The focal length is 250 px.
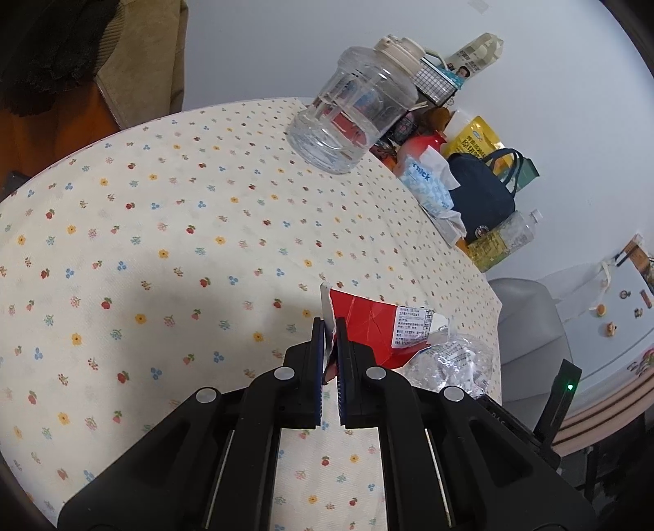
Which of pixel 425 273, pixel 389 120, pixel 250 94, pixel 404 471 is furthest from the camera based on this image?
pixel 250 94

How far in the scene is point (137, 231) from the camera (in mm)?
143

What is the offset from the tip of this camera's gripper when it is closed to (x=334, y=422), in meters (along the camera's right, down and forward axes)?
(0.006, 0.083, 0.028)

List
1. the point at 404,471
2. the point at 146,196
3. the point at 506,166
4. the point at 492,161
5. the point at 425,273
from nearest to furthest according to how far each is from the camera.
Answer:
the point at 404,471 < the point at 146,196 < the point at 425,273 < the point at 492,161 < the point at 506,166

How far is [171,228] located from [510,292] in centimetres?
77.4

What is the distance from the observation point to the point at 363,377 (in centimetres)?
7.4

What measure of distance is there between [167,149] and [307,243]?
17.4 centimetres

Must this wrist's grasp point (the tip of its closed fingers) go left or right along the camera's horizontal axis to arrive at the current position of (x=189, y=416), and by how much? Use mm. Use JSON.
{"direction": "left", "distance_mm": 37}

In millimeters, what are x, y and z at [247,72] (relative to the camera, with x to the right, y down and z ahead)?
(-353, -833, 836)

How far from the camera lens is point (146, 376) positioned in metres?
0.104

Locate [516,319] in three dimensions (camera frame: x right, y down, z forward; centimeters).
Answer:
(55.4, 17.0, 56.9)

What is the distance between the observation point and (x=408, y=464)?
0.129 ft

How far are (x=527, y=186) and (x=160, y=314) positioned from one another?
44.85 inches

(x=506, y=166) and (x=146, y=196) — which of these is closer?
(x=146, y=196)

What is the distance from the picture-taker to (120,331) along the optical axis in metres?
0.107

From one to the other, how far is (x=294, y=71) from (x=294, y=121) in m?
0.738

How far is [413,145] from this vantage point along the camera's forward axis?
0.525 meters

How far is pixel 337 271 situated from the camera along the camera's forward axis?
0.807 feet

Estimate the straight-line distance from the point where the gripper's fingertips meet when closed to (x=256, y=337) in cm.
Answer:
6.0

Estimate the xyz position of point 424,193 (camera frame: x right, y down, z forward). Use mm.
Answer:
(204, -143, 488)

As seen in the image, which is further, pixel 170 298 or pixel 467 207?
pixel 467 207

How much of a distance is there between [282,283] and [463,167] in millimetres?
582

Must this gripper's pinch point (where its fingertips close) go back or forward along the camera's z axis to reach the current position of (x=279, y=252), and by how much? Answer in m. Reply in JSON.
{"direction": "forward", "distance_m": 0.084}

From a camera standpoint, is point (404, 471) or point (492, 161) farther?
point (492, 161)

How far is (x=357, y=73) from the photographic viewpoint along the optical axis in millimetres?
242

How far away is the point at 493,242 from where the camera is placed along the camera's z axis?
0.537 m

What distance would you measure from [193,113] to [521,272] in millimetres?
1334
